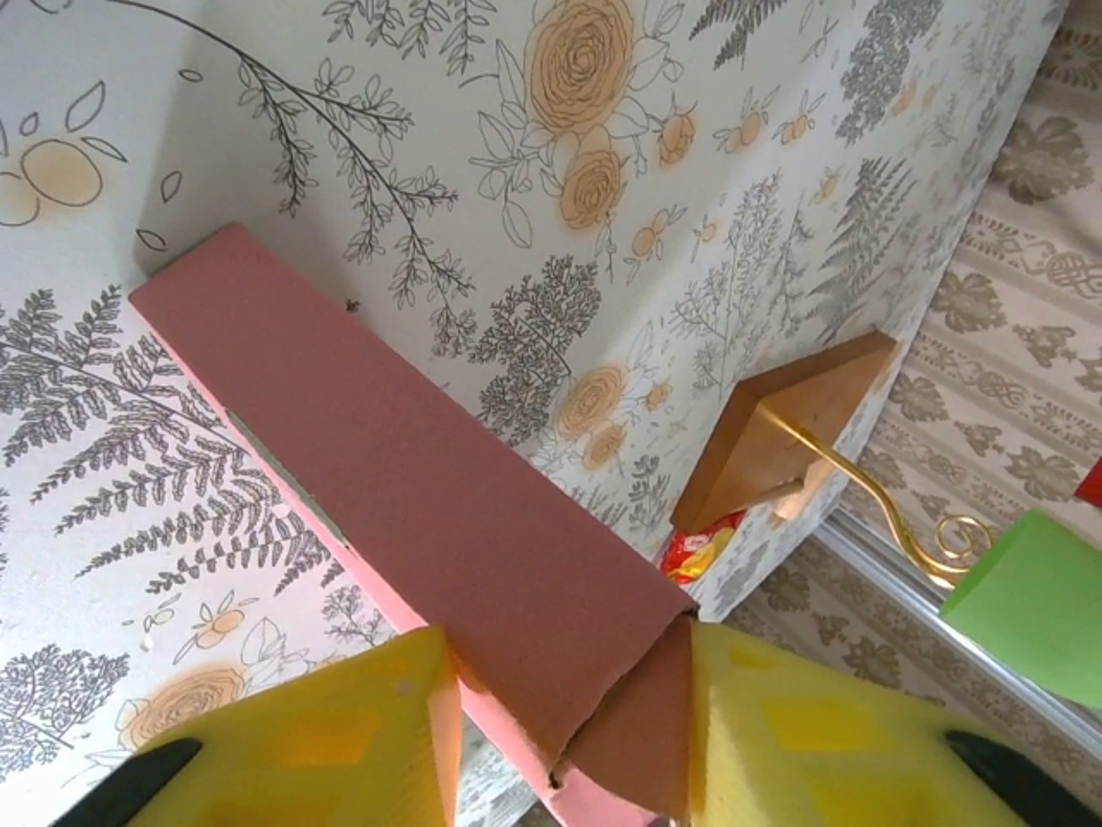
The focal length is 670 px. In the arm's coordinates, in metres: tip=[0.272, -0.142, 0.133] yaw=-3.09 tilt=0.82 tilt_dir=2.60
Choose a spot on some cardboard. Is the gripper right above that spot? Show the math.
Cardboard: pixel (453, 534)
Where the gripper would land: (569, 660)
Gap right in the picture ≈ -0.002 m
Gap up in the picture ≈ 0.008 m
Picture right, in the arm's axes = (cos(yaw), sin(yaw)) = (cos(-3.09), sin(-3.09)) = (-0.999, -0.052)
Picture up, in the arm's axes = (-sin(yaw), cos(yaw)) = (0.052, -0.999)
Move = gap right × picture right + gap up × picture up = -0.002 × (-0.999, -0.052) + 0.008 × (0.052, -0.999) = (0.002, -0.008) m
New position = tip + move = (0.272, -0.142) + (0.002, -0.008) = (0.274, -0.150) m
Length of the move = √(0.002² + (-0.008)²) = 0.008 m
Lined up (within 0.02 m)? 0.008 < 0.02, so yes
